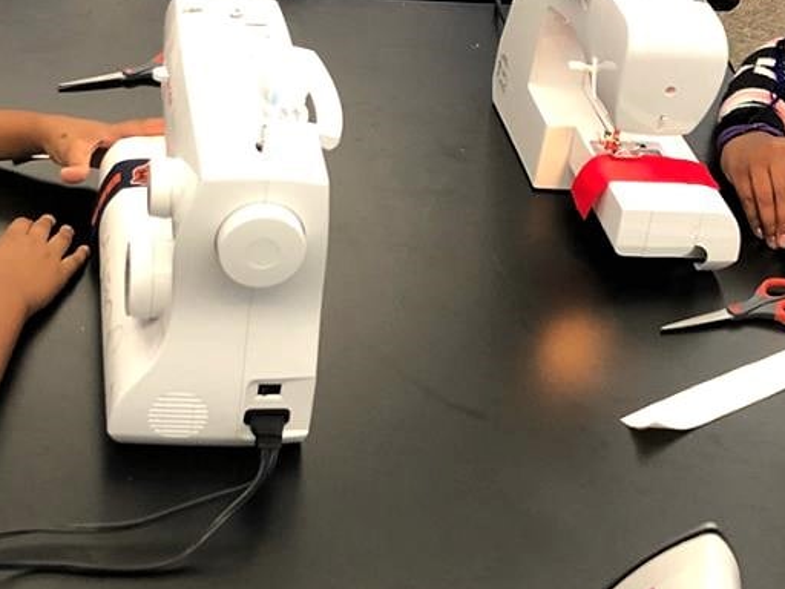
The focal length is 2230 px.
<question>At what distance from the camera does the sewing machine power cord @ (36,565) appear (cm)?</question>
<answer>169.6 cm.</answer>
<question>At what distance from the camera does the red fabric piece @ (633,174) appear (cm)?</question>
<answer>208.1 cm.</answer>
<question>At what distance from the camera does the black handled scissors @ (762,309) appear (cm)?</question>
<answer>204.6 cm.</answer>
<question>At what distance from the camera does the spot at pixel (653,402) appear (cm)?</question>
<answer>192.3 cm.</answer>
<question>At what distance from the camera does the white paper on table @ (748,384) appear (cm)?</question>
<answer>195.3 cm.</answer>
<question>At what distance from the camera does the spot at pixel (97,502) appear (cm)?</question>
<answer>175.5 cm.</answer>
